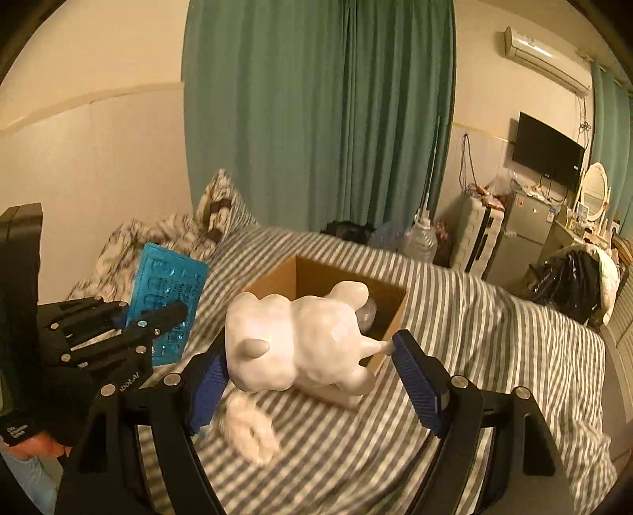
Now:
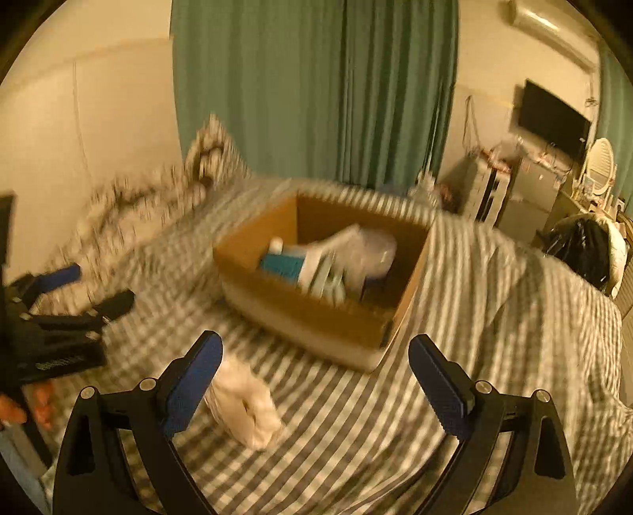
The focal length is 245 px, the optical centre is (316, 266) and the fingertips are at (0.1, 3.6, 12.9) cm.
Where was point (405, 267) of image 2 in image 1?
[384, 323]
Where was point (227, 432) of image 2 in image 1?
[236, 453]
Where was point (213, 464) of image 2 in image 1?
[224, 477]
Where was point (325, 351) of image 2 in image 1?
[316, 390]
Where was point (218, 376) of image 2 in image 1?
[230, 409]
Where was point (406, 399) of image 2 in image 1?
[379, 430]
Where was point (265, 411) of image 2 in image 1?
[267, 436]
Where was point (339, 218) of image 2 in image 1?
[332, 277]
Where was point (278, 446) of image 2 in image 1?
[276, 464]
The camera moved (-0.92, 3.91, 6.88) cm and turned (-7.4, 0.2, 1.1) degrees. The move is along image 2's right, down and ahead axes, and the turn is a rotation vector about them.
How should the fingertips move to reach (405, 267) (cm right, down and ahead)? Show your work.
In image 1: (384, 323)
Lens distortion: too large to triangulate
Depth ≈ 34.4 cm
Right of the camera ≈ 13.2 cm
Down from the camera ≈ 0.2 cm
From the fingertips = (right, down, depth) - fingertips = (13.2, 0.2, 34.4) - (0.1, 3.6, 12.9) = (13.1, -3.4, 21.5) cm
Would closing now pinch that exact spot? no
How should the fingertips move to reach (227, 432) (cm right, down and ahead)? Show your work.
In image 1: (236, 453)
Lens distortion: too large to triangulate
Depth ≈ 18.6 cm
Right of the camera ≈ -8.6 cm
Down from the camera ≈ 16.2 cm
From the fingertips = (right, down, depth) - fingertips = (-8.6, 16.2, 18.6) - (0.1, 3.6, 12.9) = (-8.7, 12.6, 5.7) cm
Would closing now pinch that exact spot? no
